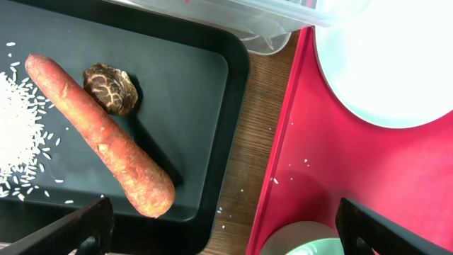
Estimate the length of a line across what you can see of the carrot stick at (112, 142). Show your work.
Actual span ≈ 14.2 cm
Edges: (43, 55), (166, 210)
Span in pixels = √((166 − 43)² + (210 − 55)²) = 198 px
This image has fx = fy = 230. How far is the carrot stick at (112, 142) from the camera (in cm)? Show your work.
Depth = focal length × actual span ÷ span in pixels = 230 × 14.2 ÷ 198 = 16.5 cm
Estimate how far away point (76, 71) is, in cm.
19.1
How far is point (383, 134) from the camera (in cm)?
23.9
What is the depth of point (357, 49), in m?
0.214
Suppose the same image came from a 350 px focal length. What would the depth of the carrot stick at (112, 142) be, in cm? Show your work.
Depth = focal length × actual span ÷ span in pixels = 350 × 14.2 ÷ 198 = 25.1 cm
